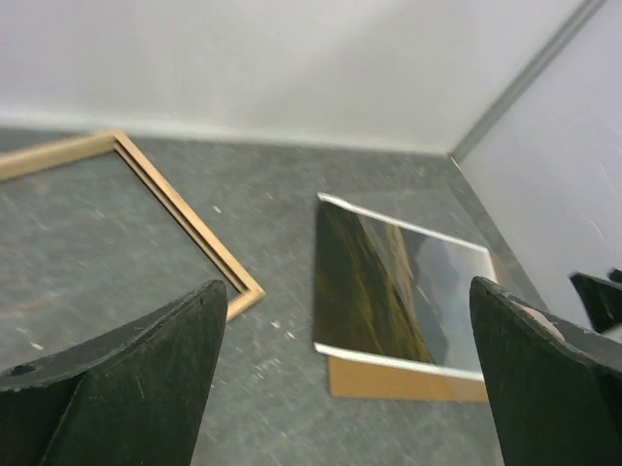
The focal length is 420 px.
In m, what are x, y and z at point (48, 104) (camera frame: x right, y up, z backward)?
(-0.371, 0.183, -0.631)

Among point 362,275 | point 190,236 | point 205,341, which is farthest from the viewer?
point 362,275

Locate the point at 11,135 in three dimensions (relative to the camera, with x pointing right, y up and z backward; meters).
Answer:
(-0.400, 0.131, -0.601)

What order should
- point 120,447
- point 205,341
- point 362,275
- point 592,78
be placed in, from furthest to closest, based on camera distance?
1. point 592,78
2. point 362,275
3. point 205,341
4. point 120,447

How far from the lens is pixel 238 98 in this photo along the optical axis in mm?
726

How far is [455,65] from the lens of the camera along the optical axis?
2.685ft

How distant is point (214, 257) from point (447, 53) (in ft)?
1.902

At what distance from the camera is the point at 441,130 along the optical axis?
97.9 centimetres

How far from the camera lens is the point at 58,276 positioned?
0.516 meters

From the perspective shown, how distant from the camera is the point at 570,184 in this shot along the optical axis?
82.6cm

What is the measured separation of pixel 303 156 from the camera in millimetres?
810

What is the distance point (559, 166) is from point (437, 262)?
354mm

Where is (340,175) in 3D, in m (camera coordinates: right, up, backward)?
(0.059, 0.113, -0.820)

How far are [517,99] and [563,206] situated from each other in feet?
0.882

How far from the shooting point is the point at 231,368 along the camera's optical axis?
52.6 cm

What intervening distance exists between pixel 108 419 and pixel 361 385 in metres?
0.534

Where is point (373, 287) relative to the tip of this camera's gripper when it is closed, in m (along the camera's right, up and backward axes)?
(0.091, -0.071, -0.533)

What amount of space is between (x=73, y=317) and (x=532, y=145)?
35.68 inches

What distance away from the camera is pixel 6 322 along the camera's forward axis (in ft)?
1.538

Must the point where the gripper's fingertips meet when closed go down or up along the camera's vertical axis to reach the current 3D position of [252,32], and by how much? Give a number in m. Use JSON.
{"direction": "up", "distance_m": 0.318}

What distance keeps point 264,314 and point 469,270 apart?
0.442 metres

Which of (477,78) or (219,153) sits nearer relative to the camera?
(219,153)

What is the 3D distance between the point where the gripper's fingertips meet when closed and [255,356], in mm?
428

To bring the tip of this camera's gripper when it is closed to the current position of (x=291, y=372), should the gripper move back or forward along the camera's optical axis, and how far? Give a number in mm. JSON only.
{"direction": "forward", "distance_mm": 402}

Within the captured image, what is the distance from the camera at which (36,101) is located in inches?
24.53

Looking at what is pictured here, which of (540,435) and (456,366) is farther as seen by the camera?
(456,366)

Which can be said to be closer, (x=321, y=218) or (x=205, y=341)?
(x=205, y=341)
